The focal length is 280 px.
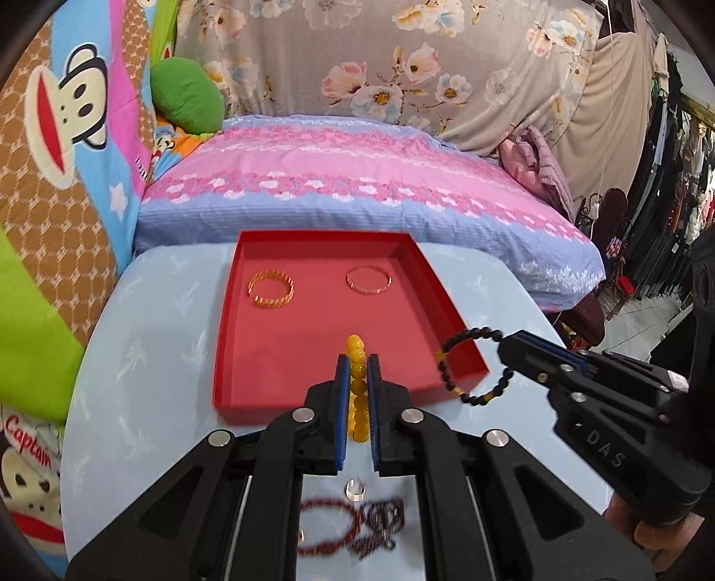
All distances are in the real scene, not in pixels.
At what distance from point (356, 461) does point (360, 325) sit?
0.156 m

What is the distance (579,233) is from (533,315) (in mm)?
661

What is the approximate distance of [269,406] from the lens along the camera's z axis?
180 millimetres

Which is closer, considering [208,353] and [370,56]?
[208,353]

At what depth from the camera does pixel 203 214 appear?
0.396 metres

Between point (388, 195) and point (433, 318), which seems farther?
point (388, 195)

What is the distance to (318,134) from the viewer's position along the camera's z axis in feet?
2.727

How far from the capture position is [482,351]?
31.5 centimetres

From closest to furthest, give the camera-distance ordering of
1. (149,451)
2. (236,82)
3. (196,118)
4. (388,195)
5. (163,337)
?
(149,451), (163,337), (388,195), (196,118), (236,82)

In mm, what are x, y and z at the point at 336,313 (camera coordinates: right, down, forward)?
(-25, 27, 325)

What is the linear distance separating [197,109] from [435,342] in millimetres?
892

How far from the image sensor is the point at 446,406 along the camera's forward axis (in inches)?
9.97

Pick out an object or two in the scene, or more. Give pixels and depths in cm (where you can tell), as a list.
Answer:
- small ring (355, 490)
- dark purple bracelet (380, 523)
- yellow bead bracelet (358, 358)
- red bead bracelet (326, 528)
- red tray (233, 358): 25.4 cm
- light blue table (148, 358): 22.8 cm

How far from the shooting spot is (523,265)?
1.831 feet

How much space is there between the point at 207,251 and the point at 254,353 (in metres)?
0.204

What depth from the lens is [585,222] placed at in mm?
1063

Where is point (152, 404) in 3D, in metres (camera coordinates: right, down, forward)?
(-0.200, 0.111, 0.194)

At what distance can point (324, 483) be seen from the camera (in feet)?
0.607
